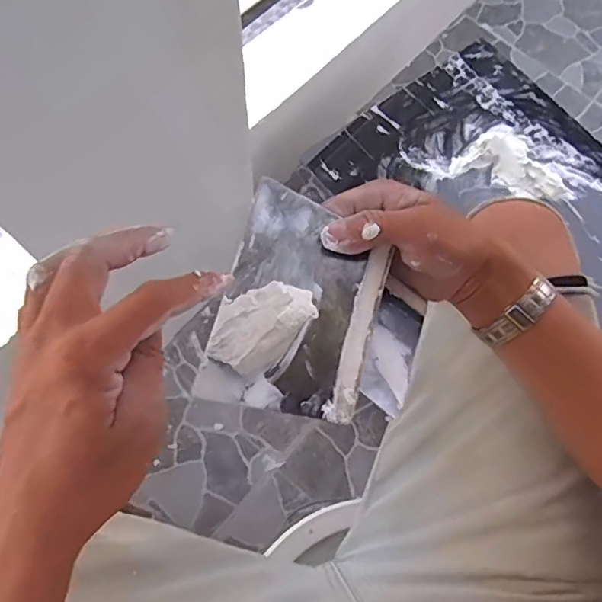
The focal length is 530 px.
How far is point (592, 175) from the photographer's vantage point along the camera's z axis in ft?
2.778

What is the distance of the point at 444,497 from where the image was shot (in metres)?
0.439

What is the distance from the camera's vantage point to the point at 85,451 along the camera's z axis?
22.1 centimetres

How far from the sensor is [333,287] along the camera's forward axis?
336 mm

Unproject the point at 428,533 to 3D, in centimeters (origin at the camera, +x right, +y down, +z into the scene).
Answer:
(10.4, 18.9, 43.0)

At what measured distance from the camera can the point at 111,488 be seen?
231mm

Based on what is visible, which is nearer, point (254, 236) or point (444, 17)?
point (254, 236)

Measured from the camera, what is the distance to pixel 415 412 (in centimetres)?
47.6

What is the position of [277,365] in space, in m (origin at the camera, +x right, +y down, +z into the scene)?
(-0.014, 0.039, 0.315)

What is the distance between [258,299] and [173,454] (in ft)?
2.043

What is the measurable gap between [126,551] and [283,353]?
221 millimetres

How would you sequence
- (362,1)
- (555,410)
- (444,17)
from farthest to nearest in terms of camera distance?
(444,17) > (362,1) > (555,410)

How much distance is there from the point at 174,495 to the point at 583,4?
1340 mm

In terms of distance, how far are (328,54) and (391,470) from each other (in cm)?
70.2

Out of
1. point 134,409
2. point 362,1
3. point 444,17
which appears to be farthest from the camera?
point 444,17

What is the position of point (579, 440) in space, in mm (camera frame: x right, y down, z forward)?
(205, 102, 387)

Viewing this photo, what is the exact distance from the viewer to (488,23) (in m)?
1.191

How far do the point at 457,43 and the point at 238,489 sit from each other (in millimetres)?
1043

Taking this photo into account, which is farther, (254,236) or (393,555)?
(393,555)

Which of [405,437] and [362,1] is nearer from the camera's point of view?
[405,437]

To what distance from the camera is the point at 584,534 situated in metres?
0.405

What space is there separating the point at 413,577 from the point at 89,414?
0.313 m

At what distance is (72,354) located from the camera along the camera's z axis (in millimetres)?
221
